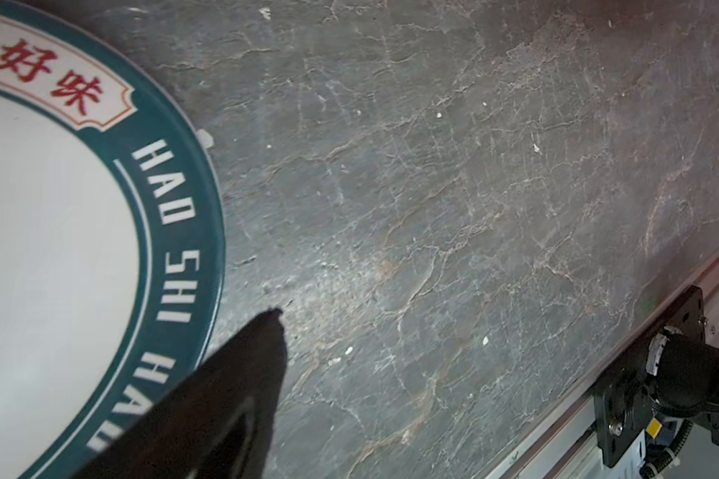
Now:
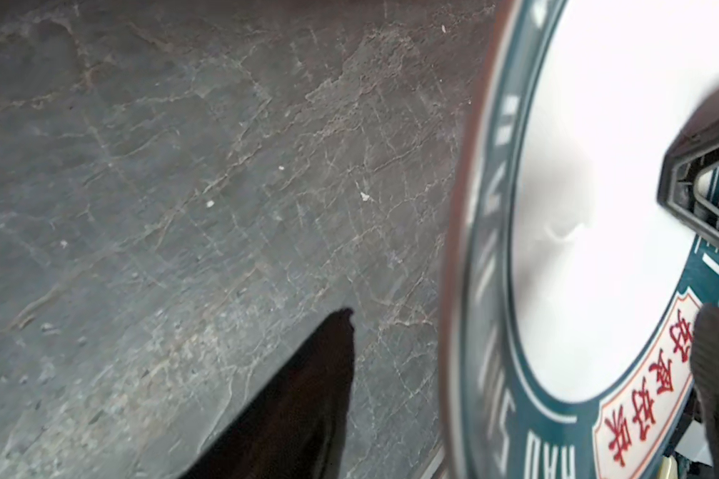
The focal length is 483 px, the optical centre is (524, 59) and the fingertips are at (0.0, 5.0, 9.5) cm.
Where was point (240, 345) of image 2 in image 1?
[442, 232]
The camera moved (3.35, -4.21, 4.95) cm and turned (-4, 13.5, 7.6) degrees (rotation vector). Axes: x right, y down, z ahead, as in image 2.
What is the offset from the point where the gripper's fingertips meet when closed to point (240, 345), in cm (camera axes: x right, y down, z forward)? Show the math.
Same point in image 1: (442, 232)
Lens distortion: small
With the camera's turn undone = (442, 232) rotated by (4, -13.5, -7.6) degrees = (345, 222)
Disparity in y = 222 − 345 = -123 px
Pixels from centre = 222 − 59 = 163 px
Depth = (focal length × move down − pixels from centre × move ahead) ÷ disparity = (483 × (-4.21) − 163 × 4.95) ÷ (-123) = (-2033.43 − 806.85) ÷ (-123) = -2840.28 ÷ (-123) = 23.1 cm
Right of the camera ≈ -13.6 cm
Down from the camera ≈ 12.9 cm
Offset = (right, down, depth) − fingertips = (-13.6, 12.9, 23.1) − (0.0, 5.0, 9.5) = (-13.6, 7.9, 13.6) cm
Would closing now pinch that exact spot? no
